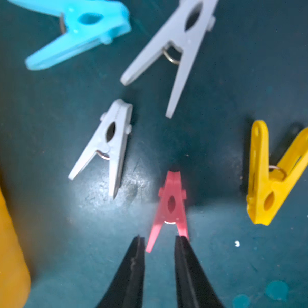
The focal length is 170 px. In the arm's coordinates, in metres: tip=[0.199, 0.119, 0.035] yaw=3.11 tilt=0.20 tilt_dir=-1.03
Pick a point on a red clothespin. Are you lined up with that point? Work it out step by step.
Red clothespin: at (171, 205)
Going straight down, the gripper lands at: (162, 224)
Error right in the image ≈ 0.006 m
Error up in the image ≈ 0.013 m
Image right, in the arm's axes = (cos(yaw), sin(yaw)) = (cos(3.11), sin(3.11)) = (-1.000, 0.032)
Image up, in the arm's axes = (-sin(yaw), cos(yaw)) = (-0.032, -1.000)
Move = error right · image right + error up · image up = 0.006 · (-1.000, 0.032) + 0.013 · (-0.032, -1.000) = (-0.006, -0.013) m
Goal = tip + move = (0.199, 0.119) + (-0.006, -0.013) = (0.193, 0.106) m
Distance to move = √((-0.006)² + (-0.013)²) = 0.014 m
Lined up (within 0.02 m)? 0.014 < 0.02, so yes
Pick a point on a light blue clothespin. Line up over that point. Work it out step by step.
Light blue clothespin: at (85, 29)
Going straight down, the gripper lands at: (162, 224)
Error right in the image ≈ -0.042 m
Error up in the image ≈ 0.106 m
Image right, in the arm's axes = (cos(yaw), sin(yaw)) = (cos(3.11), sin(3.11)) = (-1.000, 0.032)
Image up, in the arm's axes = (-sin(yaw), cos(yaw)) = (-0.032, -1.000)
Move = error right · image right + error up · image up = -0.042 · (-1.000, 0.032) + 0.106 · (-0.032, -1.000) = (0.039, -0.107) m
Goal = tip + move = (0.199, 0.119) + (0.039, -0.107) = (0.238, 0.012) m
Distance to move = √(0.039² + (-0.107)²) = 0.114 m
Already lined up (within 0.02 m)? 0.114 ≥ 0.02, so no
